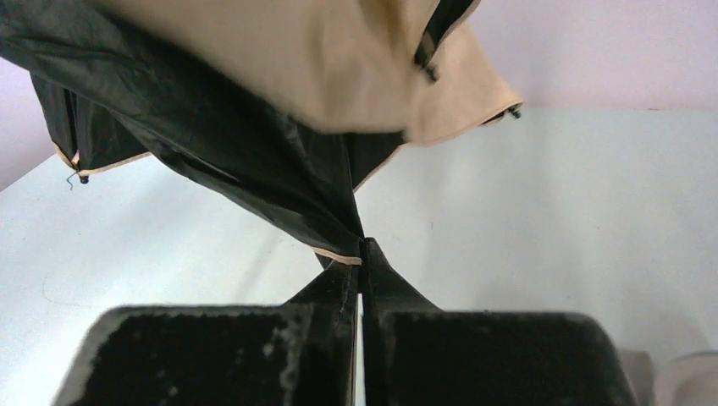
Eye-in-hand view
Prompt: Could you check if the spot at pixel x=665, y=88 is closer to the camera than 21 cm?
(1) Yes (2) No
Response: (2) No

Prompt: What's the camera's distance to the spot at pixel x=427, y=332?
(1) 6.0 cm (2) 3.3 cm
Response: (2) 3.3 cm

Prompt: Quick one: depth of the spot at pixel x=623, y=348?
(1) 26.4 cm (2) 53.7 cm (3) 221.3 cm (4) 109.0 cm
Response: (1) 26.4 cm

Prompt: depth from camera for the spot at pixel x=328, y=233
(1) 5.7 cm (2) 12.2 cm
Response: (2) 12.2 cm

